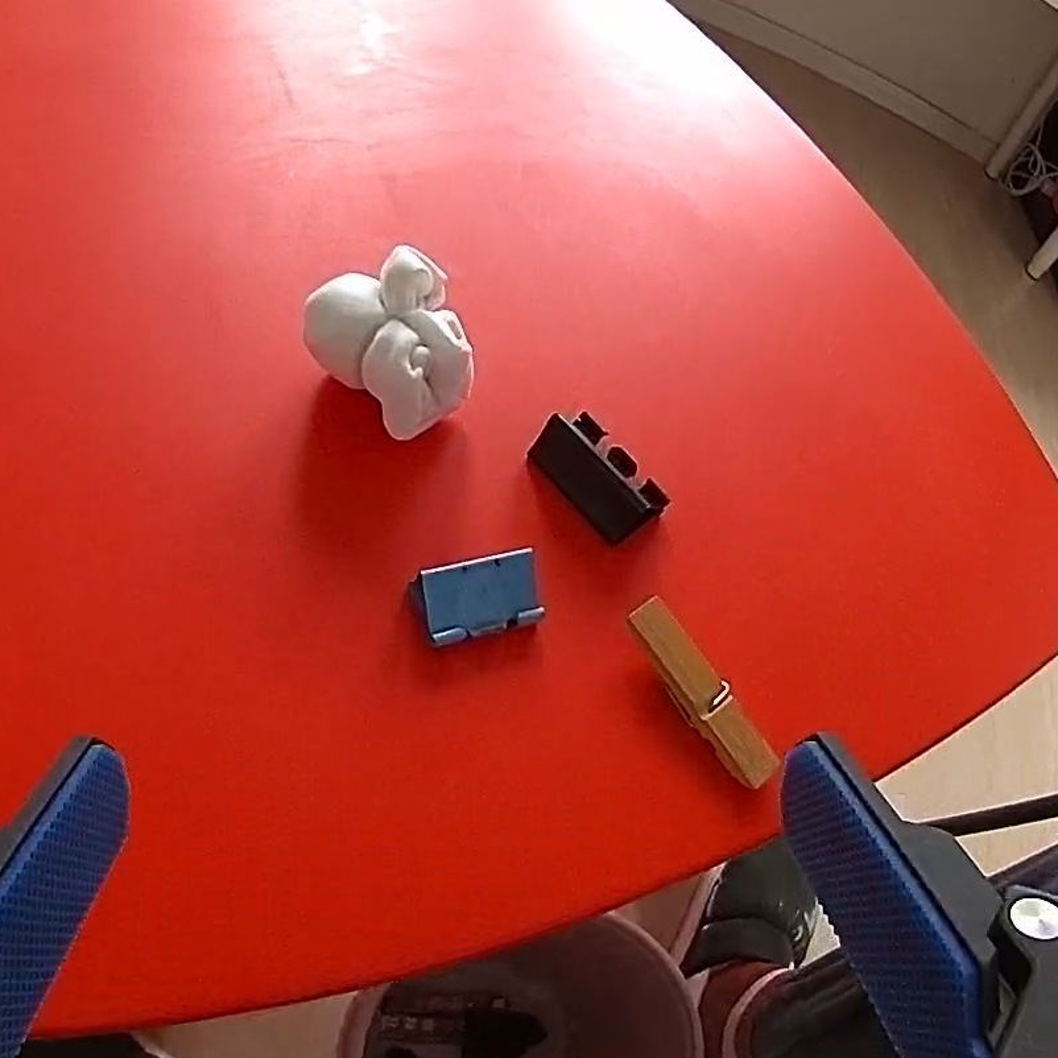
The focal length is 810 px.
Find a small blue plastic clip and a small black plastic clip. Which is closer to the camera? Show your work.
Small blue plastic clip: at (475, 596), depth ≈ 20.9 cm
Small black plastic clip: at (595, 476), depth ≈ 23.4 cm
Compare the depths: 20.9 < 23.4
Closer to the camera: small blue plastic clip
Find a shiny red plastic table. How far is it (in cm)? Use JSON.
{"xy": [211, 187], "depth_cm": 28.9}
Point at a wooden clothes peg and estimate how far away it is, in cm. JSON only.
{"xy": [698, 693], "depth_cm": 20.8}
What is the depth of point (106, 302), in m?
0.249
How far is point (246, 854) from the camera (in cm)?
17.4
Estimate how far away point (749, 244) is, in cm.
33.9
